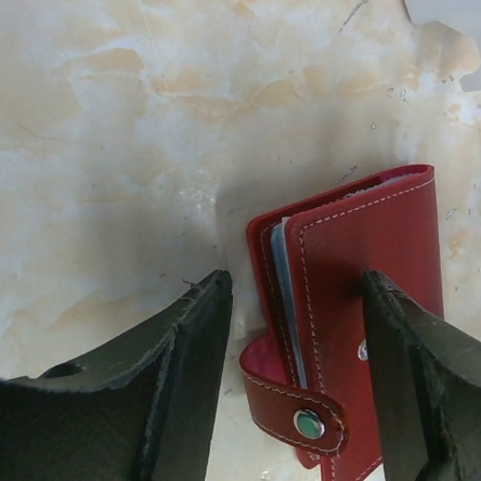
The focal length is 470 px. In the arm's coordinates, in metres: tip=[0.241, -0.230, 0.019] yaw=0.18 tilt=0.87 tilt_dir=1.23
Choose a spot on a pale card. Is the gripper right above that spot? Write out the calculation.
Pale card: at (282, 286)
Going straight down, the gripper lands at: (292, 281)
Offset right in the image ≈ -0.007 m
Offset up in the image ≈ 0.001 m
Image right, in the arm's axes = (cos(yaw), sin(yaw)) = (cos(0.18), sin(0.18)) = (0.984, 0.179)
Image up, in the arm's axes = (-sin(yaw), cos(yaw)) = (-0.179, 0.984)
Move = offset right × image right + offset up × image up = -0.007 × (0.984, 0.179) + 0.001 × (-0.179, 0.984) = (-0.007, 0.000) m
Target = tip + move = (0.241, -0.230) + (-0.007, 0.000) = (0.234, -0.230) m
Distance to move = √((-0.007)² + 0.000²) = 0.007 m
Lined up (within 0.02 m)? 0.007 < 0.02, so yes
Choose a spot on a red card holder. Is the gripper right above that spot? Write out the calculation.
Red card holder: at (367, 255)
Going straight down, the gripper lands at: (292, 281)
Offset right in the image ≈ 0.023 m
Offset up in the image ≈ 0.008 m
Image right, in the arm's axes = (cos(yaw), sin(yaw)) = (cos(0.18), sin(0.18)) = (0.984, 0.179)
Image up, in the arm's axes = (-sin(yaw), cos(yaw)) = (-0.179, 0.984)
Move = offset right × image right + offset up × image up = 0.023 × (0.984, 0.179) + 0.008 × (-0.179, 0.984) = (0.021, 0.012) m
Target = tip + move = (0.241, -0.230) + (0.021, 0.012) = (0.262, -0.218) m
Distance to move = √(0.021² + 0.012²) = 0.024 m
Lined up (within 0.02 m)? 0.024 ≥ 0.02, so no
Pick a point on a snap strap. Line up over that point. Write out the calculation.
Snap strap: at (301, 423)
Going straight down, the gripper lands at: (292, 281)
Offset right in the image ≈ -0.007 m
Offset up in the image ≈ -0.036 m
Image right, in the arm's axes = (cos(yaw), sin(yaw)) = (cos(0.18), sin(0.18)) = (0.984, 0.179)
Image up, in the arm's axes = (-sin(yaw), cos(yaw)) = (-0.179, 0.984)
Move = offset right × image right + offset up × image up = -0.007 × (0.984, 0.179) + (-0.036) × (-0.179, 0.984) = (0.000, -0.037) m
Target = tip + move = (0.241, -0.230) + (0.000, -0.037) = (0.241, -0.267) m
Distance to move = √(0.000² + (-0.037)²) = 0.037 m
Lined up already (within 0.02 m)? 0.037 ≥ 0.02, so no
